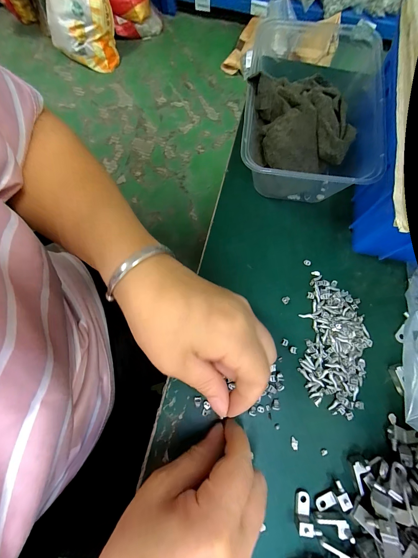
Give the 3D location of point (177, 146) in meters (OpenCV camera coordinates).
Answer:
(-0.146, -0.622, 1.178)

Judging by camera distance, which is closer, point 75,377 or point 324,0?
point 75,377

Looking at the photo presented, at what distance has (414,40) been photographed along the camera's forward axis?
0.559ft

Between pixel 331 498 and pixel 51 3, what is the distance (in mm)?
2698

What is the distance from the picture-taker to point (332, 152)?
8.59 inches

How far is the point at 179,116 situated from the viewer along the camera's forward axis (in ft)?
4.093

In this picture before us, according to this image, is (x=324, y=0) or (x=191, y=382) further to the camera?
(x=324, y=0)

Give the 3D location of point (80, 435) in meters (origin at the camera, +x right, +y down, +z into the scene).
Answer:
(-0.132, 0.160, 0.257)

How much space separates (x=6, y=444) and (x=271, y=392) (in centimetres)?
18.9

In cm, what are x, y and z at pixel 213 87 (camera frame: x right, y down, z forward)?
(2.4, -95.3, 125.2)

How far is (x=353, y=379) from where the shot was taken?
0.206m

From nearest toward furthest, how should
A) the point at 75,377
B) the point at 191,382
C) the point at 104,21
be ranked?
the point at 191,382, the point at 75,377, the point at 104,21

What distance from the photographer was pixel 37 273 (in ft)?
0.598

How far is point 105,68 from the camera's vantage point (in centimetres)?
147.6

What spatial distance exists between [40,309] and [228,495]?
16.8 cm

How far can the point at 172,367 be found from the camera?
0.154m

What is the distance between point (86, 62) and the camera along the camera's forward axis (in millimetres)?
1490

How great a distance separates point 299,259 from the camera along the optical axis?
23.4 centimetres

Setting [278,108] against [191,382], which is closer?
[191,382]

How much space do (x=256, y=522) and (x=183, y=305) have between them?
132 mm

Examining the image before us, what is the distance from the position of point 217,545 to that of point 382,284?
0.224m

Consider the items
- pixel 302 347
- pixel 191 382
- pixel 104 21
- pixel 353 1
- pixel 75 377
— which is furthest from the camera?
pixel 104 21

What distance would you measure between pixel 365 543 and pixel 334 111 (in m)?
0.329
